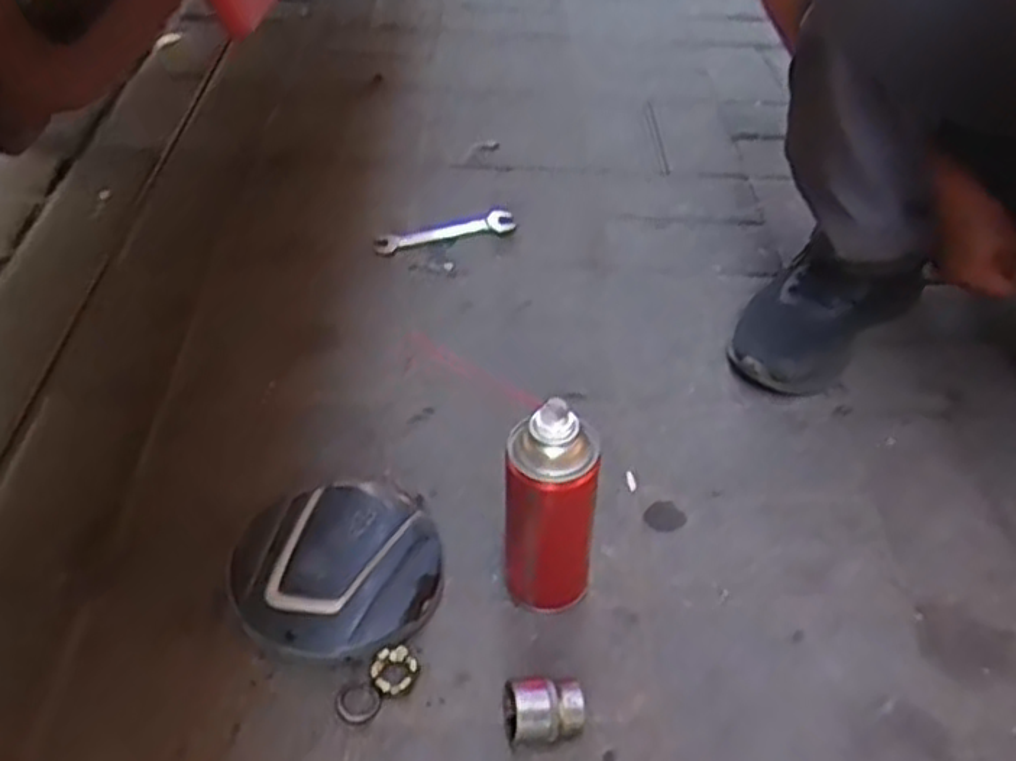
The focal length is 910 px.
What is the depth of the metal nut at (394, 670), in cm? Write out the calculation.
Edge pixels: (397, 645), (397, 696)
Actual size across the line of sight ≈ 3.4 cm
Size in pixels = 696 - 645 = 51 px
Depth = focal length * actual size / size in pixels = 910 * 3.4 / 51 = 60.7 cm
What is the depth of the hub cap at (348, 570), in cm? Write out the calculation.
Edge pixels: (228, 570), (442, 570)
Actual size across the line of sight ≈ 15.1 cm
Size in pixels = 442 - 228 = 214 px
Depth = focal length * actual size / size in pixels = 910 * 15.1 / 214 = 64.2 cm
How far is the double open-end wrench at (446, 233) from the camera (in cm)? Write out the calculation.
Edge pixels: (374, 243), (515, 219)
Actual size across the line of sight ≈ 15.4 cm
Size in pixels = sqrt((515 - 374)^2 + (243 - 219)^2) = 143 px
Depth = focal length * actual size / size in pixels = 910 * 15.4 / 143 = 98.0 cm
